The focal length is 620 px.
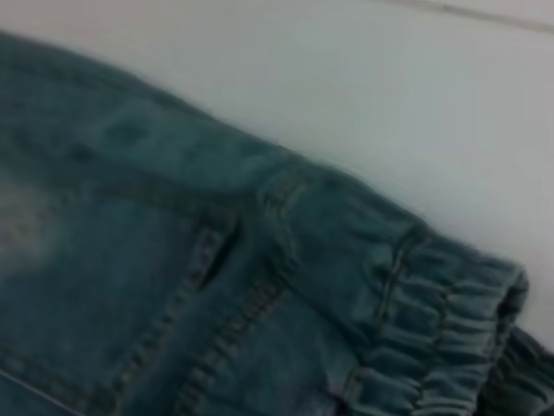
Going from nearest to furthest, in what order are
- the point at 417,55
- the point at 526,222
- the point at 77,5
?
the point at 526,222, the point at 417,55, the point at 77,5

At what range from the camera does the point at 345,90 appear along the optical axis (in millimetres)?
350

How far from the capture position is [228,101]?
0.370 metres

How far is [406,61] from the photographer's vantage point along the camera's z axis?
0.348m

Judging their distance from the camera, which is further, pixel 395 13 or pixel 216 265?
pixel 395 13

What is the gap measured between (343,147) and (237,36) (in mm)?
117

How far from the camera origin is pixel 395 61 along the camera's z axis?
350 mm

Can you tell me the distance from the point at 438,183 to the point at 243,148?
0.104 metres

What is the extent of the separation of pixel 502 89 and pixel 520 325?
12.6cm

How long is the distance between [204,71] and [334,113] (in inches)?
3.74

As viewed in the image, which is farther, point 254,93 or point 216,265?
point 254,93

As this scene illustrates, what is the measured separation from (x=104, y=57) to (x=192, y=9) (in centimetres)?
6.7

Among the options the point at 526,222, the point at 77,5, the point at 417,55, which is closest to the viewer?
the point at 526,222

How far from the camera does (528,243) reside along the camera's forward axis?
0.909 feet

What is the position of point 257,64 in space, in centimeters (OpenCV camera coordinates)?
(-1.2, -8.7, 38.0)

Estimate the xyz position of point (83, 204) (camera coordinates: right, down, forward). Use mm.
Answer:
(-108, -2, 349)

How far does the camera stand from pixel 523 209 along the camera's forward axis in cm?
28.6

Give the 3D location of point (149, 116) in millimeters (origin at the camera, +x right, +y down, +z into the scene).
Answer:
(-75, -54, 367)

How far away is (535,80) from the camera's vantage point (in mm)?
318

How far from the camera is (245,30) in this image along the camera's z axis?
1.305ft

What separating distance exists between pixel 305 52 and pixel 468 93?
0.101 metres

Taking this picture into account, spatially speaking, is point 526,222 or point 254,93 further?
point 254,93

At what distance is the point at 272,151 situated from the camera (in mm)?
332
